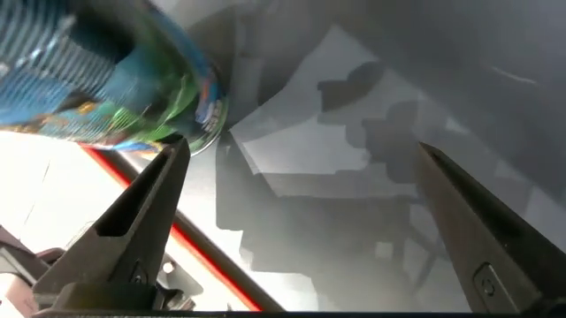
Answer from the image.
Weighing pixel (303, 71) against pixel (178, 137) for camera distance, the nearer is pixel (178, 137).
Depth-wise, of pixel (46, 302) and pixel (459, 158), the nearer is pixel (46, 302).
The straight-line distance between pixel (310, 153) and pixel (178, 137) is 8.3 cm.
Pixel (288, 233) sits 17.5 cm from the camera.
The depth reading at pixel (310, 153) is 18.0 cm.
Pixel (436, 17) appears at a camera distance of 18.5 cm.
